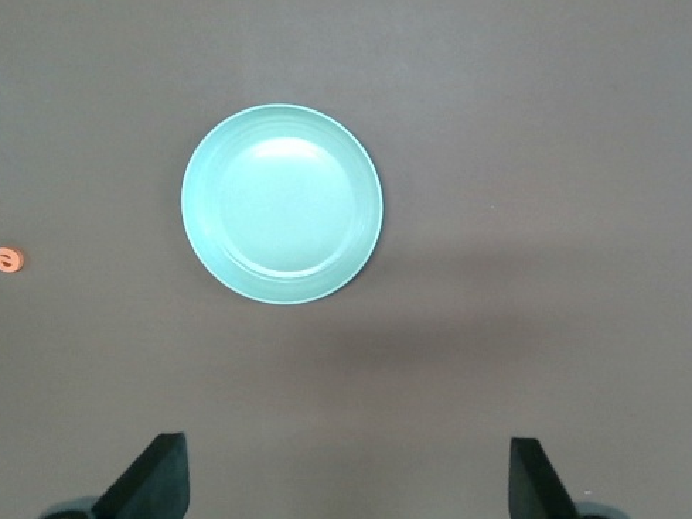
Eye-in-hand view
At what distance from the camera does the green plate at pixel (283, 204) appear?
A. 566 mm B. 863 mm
A
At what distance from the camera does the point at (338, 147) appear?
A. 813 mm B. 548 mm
B
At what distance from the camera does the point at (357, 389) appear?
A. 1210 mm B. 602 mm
B
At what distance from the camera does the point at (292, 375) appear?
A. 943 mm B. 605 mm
B
